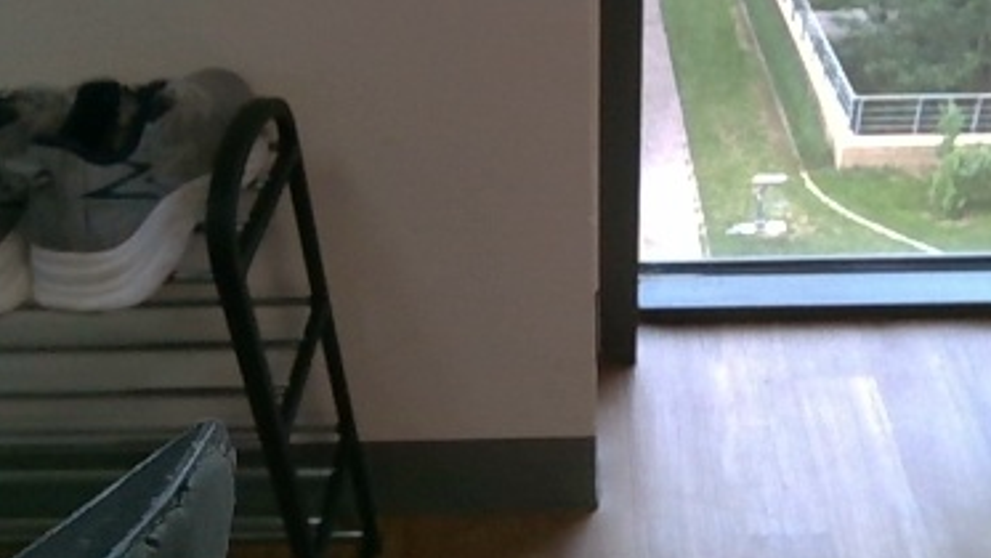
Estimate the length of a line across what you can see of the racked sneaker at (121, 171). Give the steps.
Actual size: about 14.6 cm
Opposite edges: (66, 309), (156, 84)
Size in the image = sqrt((156 - 66)^2 + (309 - 84)^2) = 242 px
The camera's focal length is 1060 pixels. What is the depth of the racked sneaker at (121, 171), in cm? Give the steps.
Depth = focal length * actual size / size in the image = 1060 * 14.6 / 242 = 64.0 cm
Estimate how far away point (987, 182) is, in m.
1.29
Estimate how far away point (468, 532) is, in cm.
105.6
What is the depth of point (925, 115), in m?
1.23
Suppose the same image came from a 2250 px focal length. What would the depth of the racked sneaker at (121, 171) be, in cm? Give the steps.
Depth = focal length * actual size / size in the image = 2250 * 14.6 / 242 = 135.7 cm
